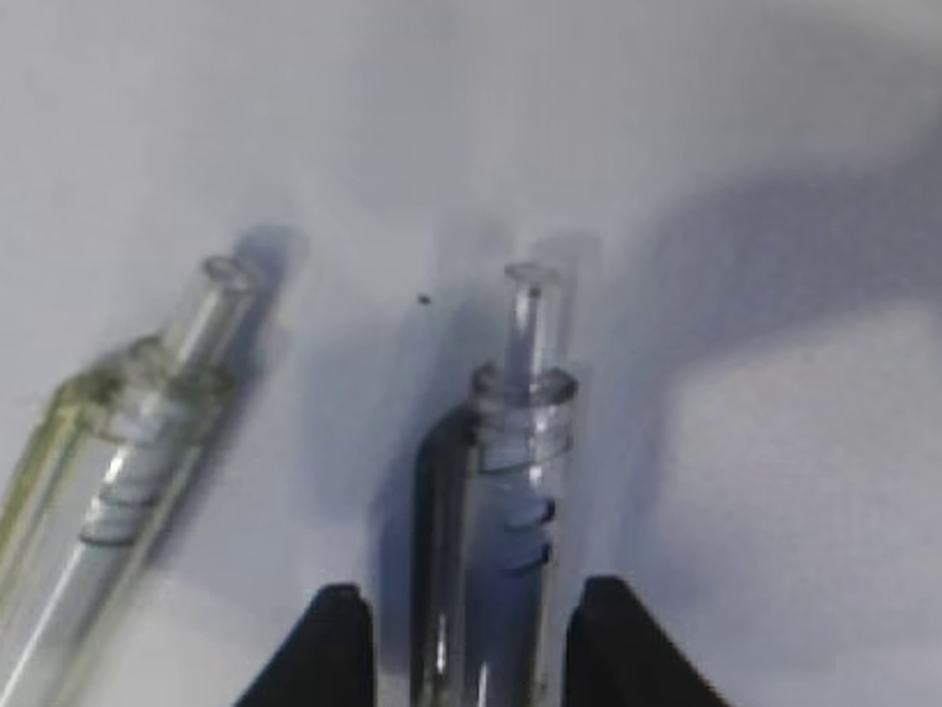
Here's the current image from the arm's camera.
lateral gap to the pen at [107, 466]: left 0.035 m
